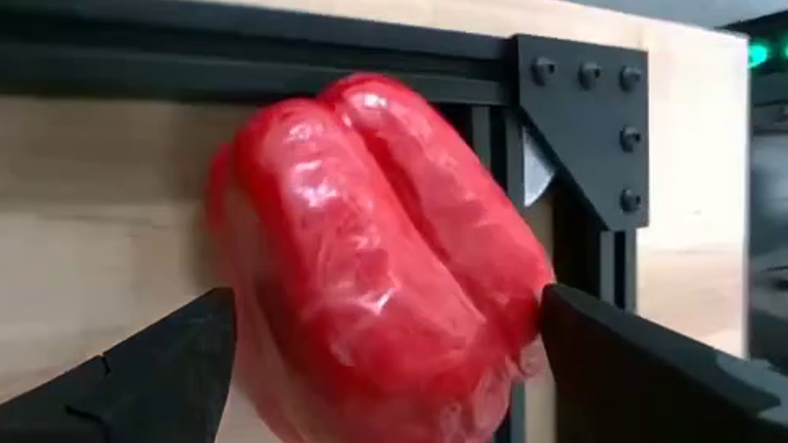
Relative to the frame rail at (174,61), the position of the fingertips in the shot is lower.
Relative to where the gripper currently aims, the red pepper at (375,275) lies 0.5cm to the left and 1.2cm up.
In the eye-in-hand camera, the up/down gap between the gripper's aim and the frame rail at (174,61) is 4.6cm up.
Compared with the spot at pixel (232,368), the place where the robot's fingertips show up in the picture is higher.
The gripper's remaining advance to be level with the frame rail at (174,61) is 3.3cm.
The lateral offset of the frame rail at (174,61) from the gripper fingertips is 5.1cm to the left.
